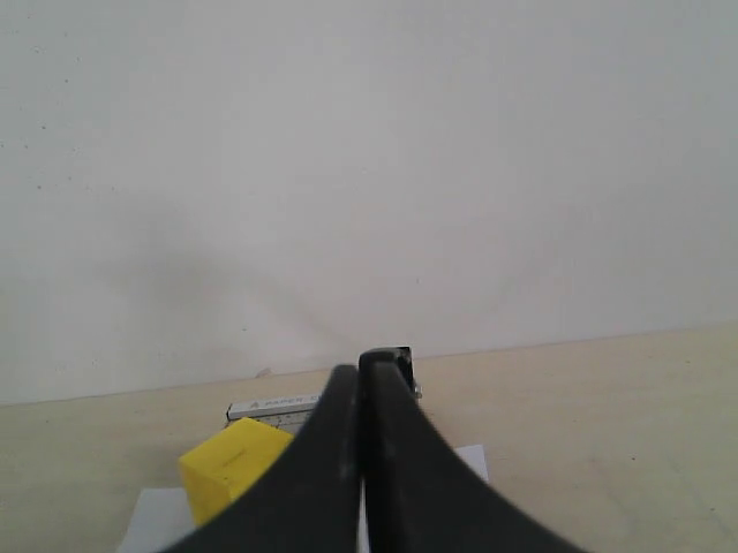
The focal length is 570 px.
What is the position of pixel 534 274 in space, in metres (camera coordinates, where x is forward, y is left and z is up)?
(0.648, -0.190, -0.025)

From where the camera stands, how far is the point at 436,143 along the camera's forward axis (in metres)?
0.610

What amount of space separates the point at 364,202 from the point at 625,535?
1.287 ft

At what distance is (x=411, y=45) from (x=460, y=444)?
392 mm

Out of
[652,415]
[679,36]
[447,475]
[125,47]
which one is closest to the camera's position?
[447,475]

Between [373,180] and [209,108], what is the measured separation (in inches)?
7.58

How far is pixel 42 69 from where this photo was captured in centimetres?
61.8

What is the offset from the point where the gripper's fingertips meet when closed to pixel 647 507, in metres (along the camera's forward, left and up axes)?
(0.294, -0.203, -0.152)

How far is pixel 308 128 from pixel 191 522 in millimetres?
391

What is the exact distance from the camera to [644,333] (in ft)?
2.168

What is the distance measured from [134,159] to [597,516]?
56.7 centimetres

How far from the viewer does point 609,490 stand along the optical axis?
0.436 meters

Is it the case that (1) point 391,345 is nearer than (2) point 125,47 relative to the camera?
No

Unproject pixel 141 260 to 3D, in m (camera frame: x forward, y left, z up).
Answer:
(0.679, 0.269, -0.010)

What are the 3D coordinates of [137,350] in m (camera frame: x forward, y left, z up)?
(0.718, 0.288, -0.124)

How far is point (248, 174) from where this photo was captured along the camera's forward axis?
63.6 centimetres

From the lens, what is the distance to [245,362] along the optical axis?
0.713 m

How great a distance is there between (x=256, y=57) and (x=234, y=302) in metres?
0.284

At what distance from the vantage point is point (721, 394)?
1.734 feet

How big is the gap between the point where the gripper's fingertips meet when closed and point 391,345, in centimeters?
57.7

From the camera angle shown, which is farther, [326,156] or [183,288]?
[183,288]

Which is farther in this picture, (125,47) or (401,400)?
(125,47)

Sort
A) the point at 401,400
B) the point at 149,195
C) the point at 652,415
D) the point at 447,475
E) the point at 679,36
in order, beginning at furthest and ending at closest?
the point at 149,195 > the point at 679,36 > the point at 652,415 > the point at 401,400 > the point at 447,475

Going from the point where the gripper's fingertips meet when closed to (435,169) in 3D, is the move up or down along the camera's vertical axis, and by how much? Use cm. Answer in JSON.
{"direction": "up", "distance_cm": 12.2}

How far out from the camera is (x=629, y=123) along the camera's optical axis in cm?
58.9

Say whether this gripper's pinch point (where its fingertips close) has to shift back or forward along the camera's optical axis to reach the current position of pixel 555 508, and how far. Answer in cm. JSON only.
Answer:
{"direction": "forward", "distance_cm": 30.7}

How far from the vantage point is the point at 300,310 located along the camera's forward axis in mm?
685
